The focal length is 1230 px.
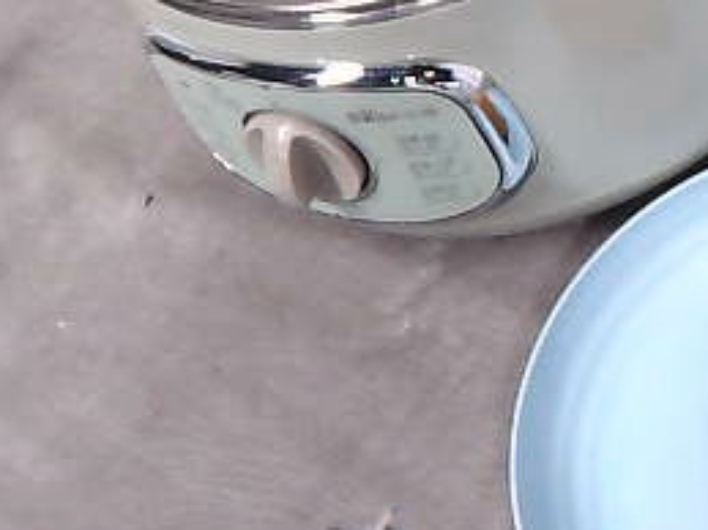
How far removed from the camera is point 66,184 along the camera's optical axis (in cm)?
51.4

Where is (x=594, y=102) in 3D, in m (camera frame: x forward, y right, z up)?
(0.343, 0.067, 0.045)

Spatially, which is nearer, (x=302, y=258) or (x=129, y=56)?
(x=302, y=258)

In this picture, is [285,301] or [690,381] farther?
[285,301]

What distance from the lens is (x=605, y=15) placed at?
0.32 meters

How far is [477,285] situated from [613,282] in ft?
0.18

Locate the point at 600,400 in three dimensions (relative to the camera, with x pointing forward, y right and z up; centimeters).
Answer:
(37.9, 7.6, -4.2)

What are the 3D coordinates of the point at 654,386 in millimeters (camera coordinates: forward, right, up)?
(378, 93, -38)

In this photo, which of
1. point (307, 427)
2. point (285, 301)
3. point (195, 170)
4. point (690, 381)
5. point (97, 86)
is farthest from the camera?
point (97, 86)

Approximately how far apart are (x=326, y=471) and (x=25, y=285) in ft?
0.53

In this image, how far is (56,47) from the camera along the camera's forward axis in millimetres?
554

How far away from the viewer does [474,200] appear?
1.196ft

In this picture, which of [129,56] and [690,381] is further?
[129,56]

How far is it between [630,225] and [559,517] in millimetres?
93

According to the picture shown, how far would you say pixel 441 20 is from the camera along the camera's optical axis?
31.2cm

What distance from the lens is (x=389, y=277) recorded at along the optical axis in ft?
1.43

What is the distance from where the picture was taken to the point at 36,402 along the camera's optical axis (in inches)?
18.45

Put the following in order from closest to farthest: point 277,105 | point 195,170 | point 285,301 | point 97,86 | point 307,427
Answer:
1. point 277,105
2. point 307,427
3. point 285,301
4. point 195,170
5. point 97,86

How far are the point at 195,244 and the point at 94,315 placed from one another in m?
0.05

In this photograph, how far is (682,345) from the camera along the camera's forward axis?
14.99 inches

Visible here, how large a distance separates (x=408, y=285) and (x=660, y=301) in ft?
0.29

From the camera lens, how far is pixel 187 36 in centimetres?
35.2

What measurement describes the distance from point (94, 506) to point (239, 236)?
0.11 m
